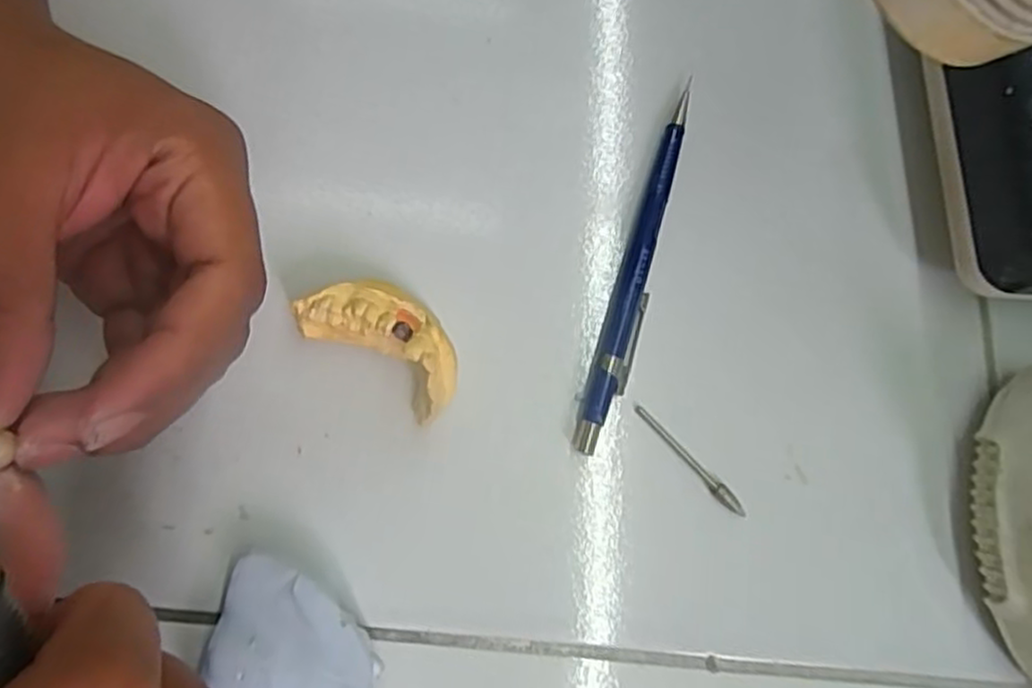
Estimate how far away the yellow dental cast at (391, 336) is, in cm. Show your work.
Edges: (303, 296), (448, 405)
Physical size across the line of sight: about 6.0 cm
Size in pixels = sqrt((448 - 303)^2 + (405 - 296)^2) = 181 px
Focal length: about 710 px
Depth = focal length * physical size / size in pixels = 710 * 6.0 / 181 = 23.5 cm
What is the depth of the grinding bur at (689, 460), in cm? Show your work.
Edges: (634, 405), (745, 516)
Physical size across the line of sight: about 5.1 cm
Size in pixels = sqrt((745 - 634)^2 + (516 - 405)^2) = 157 px
Depth = focal length * physical size / size in pixels = 710 * 5.1 / 157 = 23.1 cm
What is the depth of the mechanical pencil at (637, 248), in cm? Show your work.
Edges: (689, 88), (584, 455)
Physical size across the line of sight: about 13.3 cm
Size in pixels = sqrt((689 - 584)^2 + (455 - 88)^2) = 382 px
Depth = focal length * physical size / size in pixels = 710 * 13.3 / 382 = 24.7 cm
